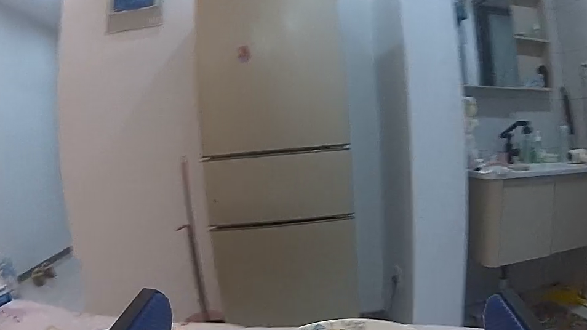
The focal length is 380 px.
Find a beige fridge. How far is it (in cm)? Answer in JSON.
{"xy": [268, 48], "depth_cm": 123.3}
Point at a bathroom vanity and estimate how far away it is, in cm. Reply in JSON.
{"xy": [535, 212], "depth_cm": 149.0}
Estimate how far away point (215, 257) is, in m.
1.28
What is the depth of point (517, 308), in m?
0.09
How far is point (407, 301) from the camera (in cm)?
154.9
